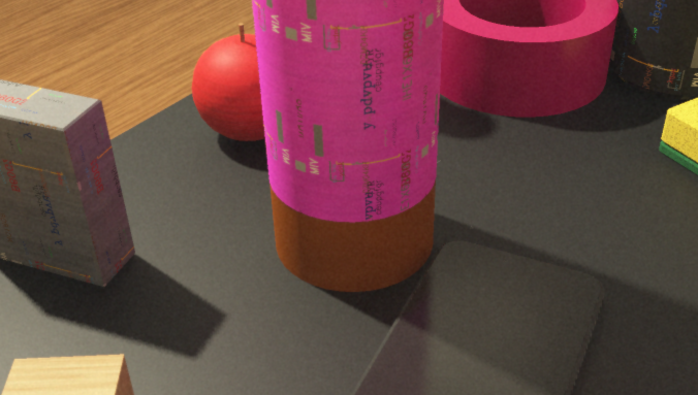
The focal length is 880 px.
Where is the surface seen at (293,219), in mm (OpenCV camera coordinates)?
(-24, 9, 382)

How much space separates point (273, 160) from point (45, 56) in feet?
7.438

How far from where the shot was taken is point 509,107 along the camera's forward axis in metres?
0.508

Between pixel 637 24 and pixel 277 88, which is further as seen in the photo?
pixel 637 24

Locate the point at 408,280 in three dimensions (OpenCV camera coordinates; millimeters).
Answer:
(27, 38, 399)

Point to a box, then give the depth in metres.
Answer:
[36,176], 0.372 metres

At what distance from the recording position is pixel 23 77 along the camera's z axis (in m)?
2.362

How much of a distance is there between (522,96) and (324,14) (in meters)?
0.217

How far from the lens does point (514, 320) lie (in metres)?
0.365

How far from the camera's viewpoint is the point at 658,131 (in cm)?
49.5

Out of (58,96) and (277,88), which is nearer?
(277,88)

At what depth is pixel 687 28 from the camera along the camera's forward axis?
491mm

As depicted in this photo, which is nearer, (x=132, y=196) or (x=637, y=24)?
(x=132, y=196)

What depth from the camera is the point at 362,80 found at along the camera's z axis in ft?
1.083

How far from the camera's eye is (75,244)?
38.9 centimetres

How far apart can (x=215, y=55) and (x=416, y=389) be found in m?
0.221

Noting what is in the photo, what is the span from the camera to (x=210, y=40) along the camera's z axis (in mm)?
2517

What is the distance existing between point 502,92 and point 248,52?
0.147 meters
